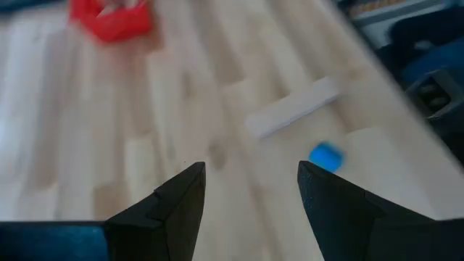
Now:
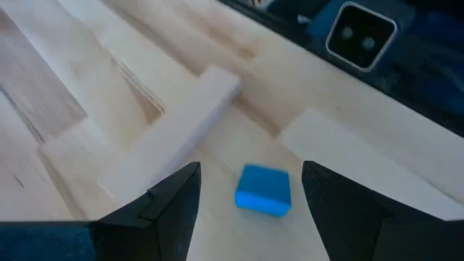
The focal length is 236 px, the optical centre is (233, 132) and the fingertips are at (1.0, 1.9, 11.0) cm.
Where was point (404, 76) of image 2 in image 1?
[455, 132]
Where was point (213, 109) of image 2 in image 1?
[313, 106]
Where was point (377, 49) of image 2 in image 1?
[439, 107]
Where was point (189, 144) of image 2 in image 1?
[290, 121]
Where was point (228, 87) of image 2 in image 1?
[326, 96]
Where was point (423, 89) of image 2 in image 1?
out of view
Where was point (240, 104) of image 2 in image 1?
[332, 106]
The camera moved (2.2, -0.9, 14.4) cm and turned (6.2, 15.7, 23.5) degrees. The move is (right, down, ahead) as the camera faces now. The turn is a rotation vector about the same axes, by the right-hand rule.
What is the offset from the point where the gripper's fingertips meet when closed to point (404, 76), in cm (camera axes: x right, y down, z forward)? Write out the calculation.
Same point in image 1: (455, 132)
Lens distortion: small
Without the rotation = (455, 132) rotated by (-6.2, -15.7, -23.5) degrees = (346, 94)
Disparity in x = 346 - 404 = -58 px
Pixels from centre = 346 - 233 = 113 px
Depth = (focal length * move right - pixels from centre * move ahead) / disparity = (236 * 2.2 - 113 * 14.4) / (-58) = (519.2 - 1627.2) / (-58) = -1108 / (-58) = 19.1 cm
Right of the camera: about 14.1 cm
Down from the camera: about -4.6 cm
Offset = (right, down, depth) - fingertips = (14.1, -4.6, 19.1) - (1.0, 1.9, 11.0) = (13.1, -6.5, 8.1) cm
Between the fingers? no
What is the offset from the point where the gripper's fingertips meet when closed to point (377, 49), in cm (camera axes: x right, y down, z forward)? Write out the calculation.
Same point in image 1: (439, 107)
Lens distortion: small
Without the rotation = (439, 107) rotated by (-6.2, -15.7, -23.5) degrees = (328, 80)
Disparity in x = 328 - 377 = -49 px
Pixels from centre = 328 - 233 = 95 px
Depth = (focal length * move right - pixels from centre * move ahead) / disparity = (236 * 2.2 - 95 * 14.4) / (-49) = (519.2 - 1368) / (-49) = -848.8 / (-49) = 17.3 cm
Right of the camera = (x - centre x) * depth / focal length = (377 - 233) * 17.3 / 236 = 10.6 cm
Down from the camera = (y - centre y) * depth / focal length = (49 - 132) * 17.3 / 236 = -6.1 cm
Offset = (right, down, depth) - fingertips = (10.6, -6.1, 17.3) - (1.0, 1.9, 11.0) = (9.6, -8.0, 6.3) cm
Between the fingers? no
